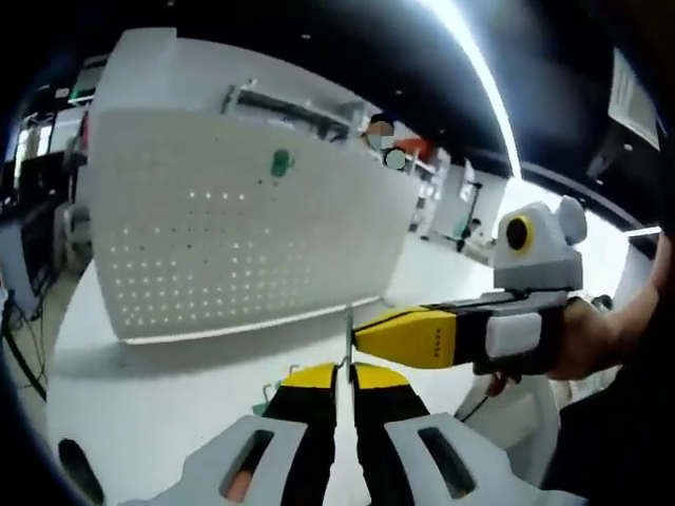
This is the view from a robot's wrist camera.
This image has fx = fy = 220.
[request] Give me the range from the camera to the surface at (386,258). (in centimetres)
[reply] ~62 cm
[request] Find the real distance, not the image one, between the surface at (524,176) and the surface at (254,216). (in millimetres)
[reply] ~5624 mm
